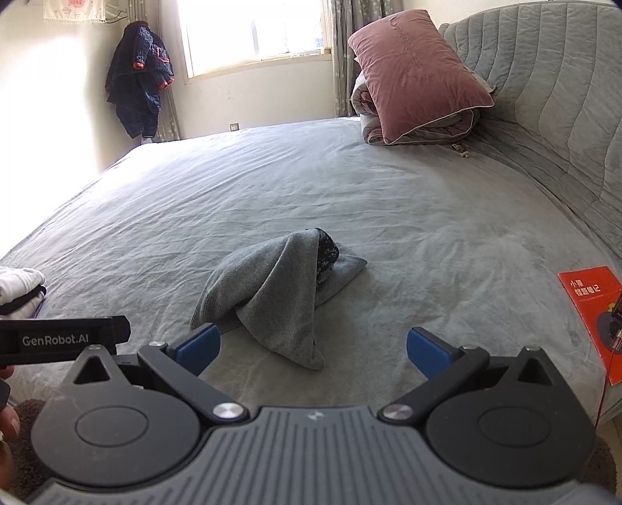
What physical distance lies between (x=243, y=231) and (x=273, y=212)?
0.089m

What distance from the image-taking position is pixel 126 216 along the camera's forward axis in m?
0.693

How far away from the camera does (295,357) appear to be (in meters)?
0.282

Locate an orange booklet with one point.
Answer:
(594, 315)

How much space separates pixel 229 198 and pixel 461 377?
0.695 meters

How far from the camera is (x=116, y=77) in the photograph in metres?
1.652

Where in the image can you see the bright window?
(253, 30)

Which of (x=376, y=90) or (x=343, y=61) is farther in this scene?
(x=343, y=61)

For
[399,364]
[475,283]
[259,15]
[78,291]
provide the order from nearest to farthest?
[399,364], [475,283], [78,291], [259,15]

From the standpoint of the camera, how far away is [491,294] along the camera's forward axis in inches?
13.51

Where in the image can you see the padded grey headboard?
[556, 101]

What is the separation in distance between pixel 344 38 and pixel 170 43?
161.8 cm

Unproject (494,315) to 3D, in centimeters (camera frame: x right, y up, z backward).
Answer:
(23.2, -7.3, -31.3)

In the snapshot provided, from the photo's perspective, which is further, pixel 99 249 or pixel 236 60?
pixel 236 60

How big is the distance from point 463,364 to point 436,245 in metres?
0.415

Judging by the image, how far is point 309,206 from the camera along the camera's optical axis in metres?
0.605

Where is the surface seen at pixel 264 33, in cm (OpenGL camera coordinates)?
(-44.6, 205.0, -202.9)

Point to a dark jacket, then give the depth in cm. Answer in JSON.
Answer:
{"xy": [138, 81], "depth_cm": 175.8}

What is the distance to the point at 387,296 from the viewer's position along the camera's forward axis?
14.37 inches

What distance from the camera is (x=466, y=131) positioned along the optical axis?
0.895m

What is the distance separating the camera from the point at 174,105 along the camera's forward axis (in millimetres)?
2261
